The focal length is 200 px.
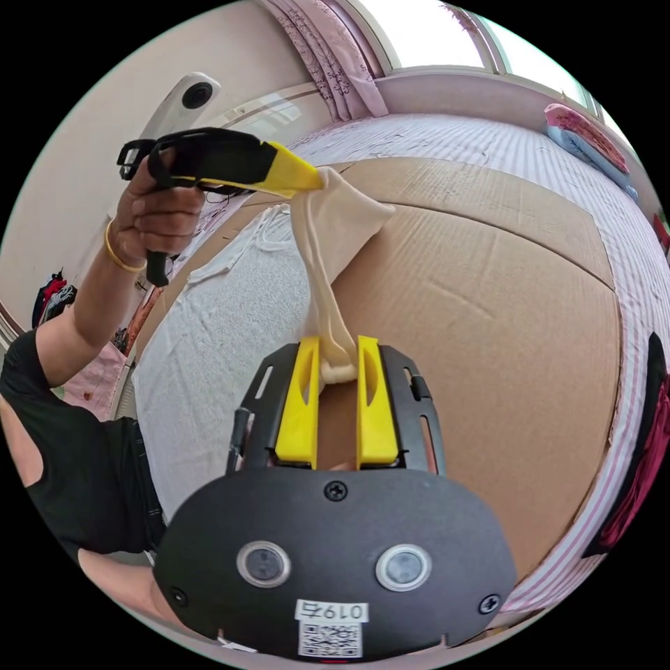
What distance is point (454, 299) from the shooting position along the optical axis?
213 mm

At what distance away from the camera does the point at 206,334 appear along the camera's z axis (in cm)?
36.6

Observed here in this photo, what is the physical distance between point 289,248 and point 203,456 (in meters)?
0.417

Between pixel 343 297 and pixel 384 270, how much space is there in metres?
0.073

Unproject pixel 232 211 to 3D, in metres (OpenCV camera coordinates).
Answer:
(-0.542, -0.675, 0.819)

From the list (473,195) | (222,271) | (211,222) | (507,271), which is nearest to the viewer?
(507,271)

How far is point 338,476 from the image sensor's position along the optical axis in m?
0.048

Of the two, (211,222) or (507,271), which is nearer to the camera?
(507,271)

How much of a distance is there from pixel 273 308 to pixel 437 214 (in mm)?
335

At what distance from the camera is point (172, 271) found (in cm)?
80.6

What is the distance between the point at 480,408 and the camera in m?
0.155

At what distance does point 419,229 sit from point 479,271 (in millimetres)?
127

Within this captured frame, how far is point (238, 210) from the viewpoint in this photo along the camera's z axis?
0.767 meters

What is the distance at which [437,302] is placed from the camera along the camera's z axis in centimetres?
22.1

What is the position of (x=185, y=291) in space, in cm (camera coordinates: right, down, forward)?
(-50.7, -16.2, 53.5)

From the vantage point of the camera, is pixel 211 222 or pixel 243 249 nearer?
pixel 243 249

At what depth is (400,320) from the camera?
22.9 centimetres

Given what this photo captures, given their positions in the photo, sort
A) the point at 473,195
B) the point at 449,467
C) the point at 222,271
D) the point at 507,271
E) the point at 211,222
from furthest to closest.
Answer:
the point at 211,222
the point at 222,271
the point at 473,195
the point at 507,271
the point at 449,467

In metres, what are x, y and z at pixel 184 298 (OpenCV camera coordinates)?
(-0.486, -0.132, 0.513)

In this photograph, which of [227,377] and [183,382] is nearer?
[227,377]

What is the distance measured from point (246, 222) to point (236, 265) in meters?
0.305

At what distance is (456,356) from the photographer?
0.187 meters

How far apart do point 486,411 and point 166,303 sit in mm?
971
